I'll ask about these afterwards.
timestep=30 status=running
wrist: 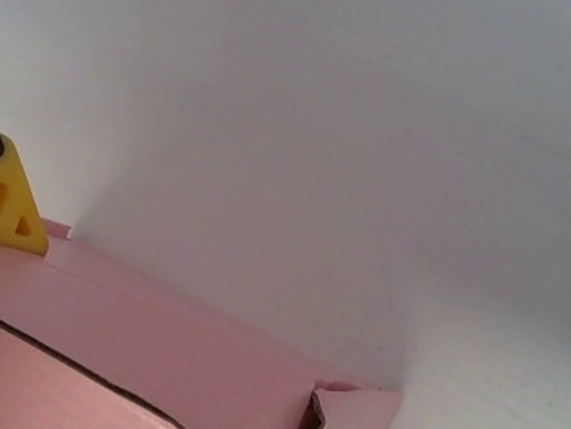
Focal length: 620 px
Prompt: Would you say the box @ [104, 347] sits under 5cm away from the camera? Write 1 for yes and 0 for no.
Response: 0

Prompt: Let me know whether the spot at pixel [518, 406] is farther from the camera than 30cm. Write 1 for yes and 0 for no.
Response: 0

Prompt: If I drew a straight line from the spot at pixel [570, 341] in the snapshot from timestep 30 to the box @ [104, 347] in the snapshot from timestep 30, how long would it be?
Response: 14.1cm.

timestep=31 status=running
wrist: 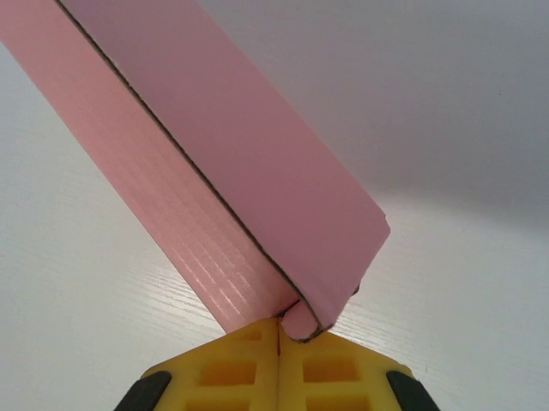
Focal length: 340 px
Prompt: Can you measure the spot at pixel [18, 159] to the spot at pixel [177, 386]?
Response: 23.3cm.

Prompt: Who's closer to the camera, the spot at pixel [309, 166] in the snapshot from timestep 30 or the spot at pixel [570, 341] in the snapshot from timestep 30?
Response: The spot at pixel [570, 341] in the snapshot from timestep 30.

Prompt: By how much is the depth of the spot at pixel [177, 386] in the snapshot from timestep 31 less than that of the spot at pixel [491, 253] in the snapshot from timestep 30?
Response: 13.8cm.

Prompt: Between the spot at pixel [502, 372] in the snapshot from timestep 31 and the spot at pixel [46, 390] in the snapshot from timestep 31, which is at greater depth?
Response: The spot at pixel [46, 390] in the snapshot from timestep 31.

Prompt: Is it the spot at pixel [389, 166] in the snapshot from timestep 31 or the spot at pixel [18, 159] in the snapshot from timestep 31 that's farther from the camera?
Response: The spot at pixel [18, 159] in the snapshot from timestep 31.

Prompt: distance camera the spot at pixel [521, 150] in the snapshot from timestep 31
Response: 15.4cm.

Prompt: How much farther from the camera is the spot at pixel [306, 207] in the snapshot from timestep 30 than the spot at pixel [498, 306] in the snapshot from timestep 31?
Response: 6.2cm.

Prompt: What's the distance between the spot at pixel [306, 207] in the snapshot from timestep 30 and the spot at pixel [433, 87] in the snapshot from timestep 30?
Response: 5.9cm.

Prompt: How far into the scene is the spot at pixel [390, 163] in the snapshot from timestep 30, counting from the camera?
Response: 21.6cm.

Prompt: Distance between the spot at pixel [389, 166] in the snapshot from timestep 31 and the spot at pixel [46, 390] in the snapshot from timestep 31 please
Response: 27.1cm.

